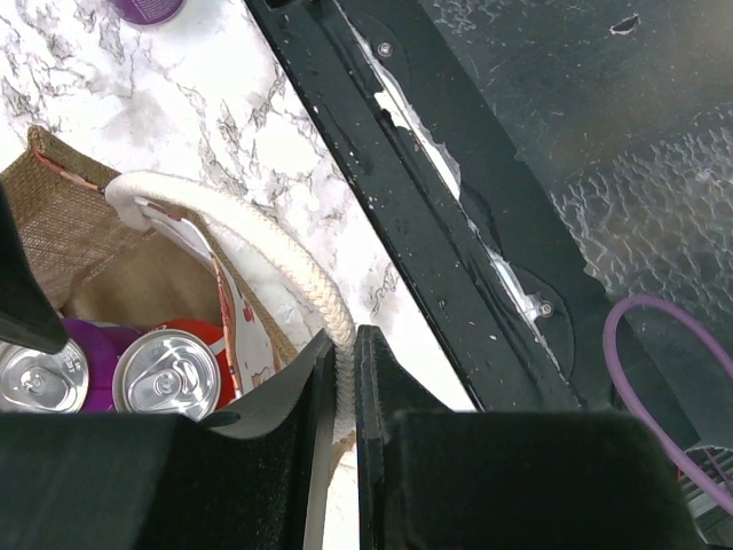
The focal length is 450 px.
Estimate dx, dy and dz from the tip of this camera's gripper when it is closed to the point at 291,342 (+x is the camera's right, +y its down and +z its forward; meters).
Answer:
(-0.052, 0.027, 0.185)

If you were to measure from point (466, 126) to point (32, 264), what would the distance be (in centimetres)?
30.7

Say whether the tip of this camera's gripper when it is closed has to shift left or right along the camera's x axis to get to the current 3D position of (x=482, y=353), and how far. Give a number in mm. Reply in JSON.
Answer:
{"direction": "right", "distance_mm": 90}

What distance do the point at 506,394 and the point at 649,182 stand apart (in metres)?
0.198

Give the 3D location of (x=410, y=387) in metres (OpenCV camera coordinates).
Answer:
(0.008, 0.022, 0.092)

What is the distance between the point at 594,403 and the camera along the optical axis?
1.057 ft

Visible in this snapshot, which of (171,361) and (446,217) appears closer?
(171,361)

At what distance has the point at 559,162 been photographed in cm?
34.8

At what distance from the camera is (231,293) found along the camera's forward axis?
0.206 meters

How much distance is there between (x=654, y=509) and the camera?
30 millimetres

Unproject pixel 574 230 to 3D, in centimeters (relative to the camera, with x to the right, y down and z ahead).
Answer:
(15.5, -3.8, 34.0)

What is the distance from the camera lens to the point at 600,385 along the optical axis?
32.4 cm

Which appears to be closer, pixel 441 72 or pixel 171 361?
pixel 171 361

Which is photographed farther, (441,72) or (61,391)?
(441,72)

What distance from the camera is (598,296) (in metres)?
0.333

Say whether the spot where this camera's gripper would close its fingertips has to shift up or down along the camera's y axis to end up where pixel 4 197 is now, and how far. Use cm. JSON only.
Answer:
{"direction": "up", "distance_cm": 4.8}

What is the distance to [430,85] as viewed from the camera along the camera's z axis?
0.358 metres

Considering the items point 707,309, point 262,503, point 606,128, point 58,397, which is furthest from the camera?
point 606,128

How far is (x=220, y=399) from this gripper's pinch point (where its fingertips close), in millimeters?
103

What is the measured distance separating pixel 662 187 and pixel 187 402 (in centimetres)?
36.3

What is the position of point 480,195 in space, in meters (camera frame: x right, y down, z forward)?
(0.084, -0.066, 0.345)

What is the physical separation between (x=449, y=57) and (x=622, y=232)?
19.3 cm

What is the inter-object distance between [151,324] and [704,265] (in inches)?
16.45

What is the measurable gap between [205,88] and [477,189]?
9.21 inches

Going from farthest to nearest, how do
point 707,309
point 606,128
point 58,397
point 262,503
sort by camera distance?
point 606,128, point 707,309, point 58,397, point 262,503

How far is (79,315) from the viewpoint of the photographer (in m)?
0.335

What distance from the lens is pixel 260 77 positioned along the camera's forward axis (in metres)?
0.364
